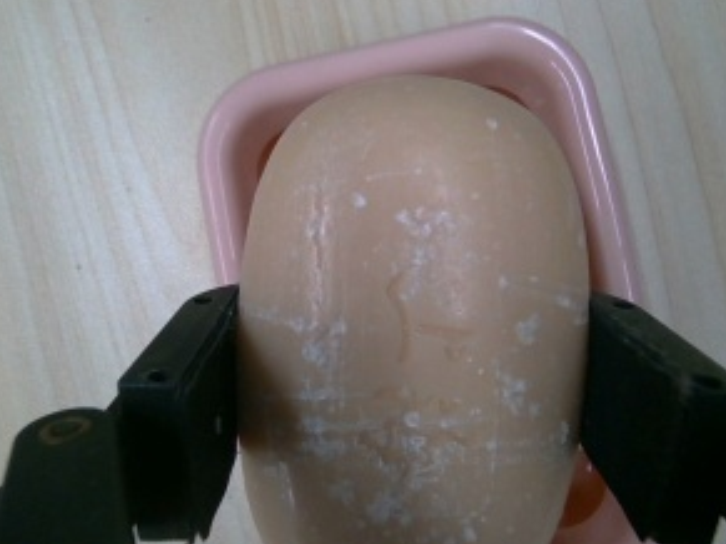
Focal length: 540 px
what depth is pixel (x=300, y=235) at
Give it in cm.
7.4 cm
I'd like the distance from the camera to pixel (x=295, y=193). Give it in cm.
7.6 cm
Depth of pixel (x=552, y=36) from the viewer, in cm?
11.2 cm
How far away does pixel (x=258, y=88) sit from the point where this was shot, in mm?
114 mm
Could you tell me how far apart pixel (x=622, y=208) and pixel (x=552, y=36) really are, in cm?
3.8 cm
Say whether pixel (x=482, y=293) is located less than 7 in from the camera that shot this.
yep
